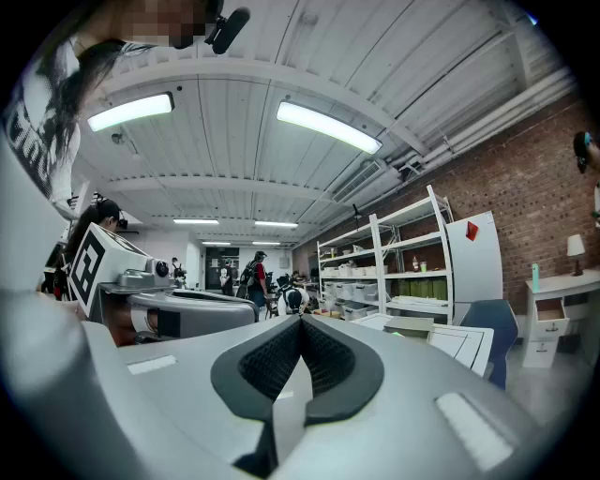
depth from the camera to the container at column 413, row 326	0.54 meters
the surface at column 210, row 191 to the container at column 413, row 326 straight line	3.68 meters
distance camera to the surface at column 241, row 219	4.26 meters
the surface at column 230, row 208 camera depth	3.56 meters
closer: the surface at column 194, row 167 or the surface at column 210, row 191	the surface at column 194, row 167
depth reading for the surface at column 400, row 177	2.02 meters
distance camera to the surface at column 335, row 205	3.77 meters
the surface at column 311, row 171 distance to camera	2.39 meters
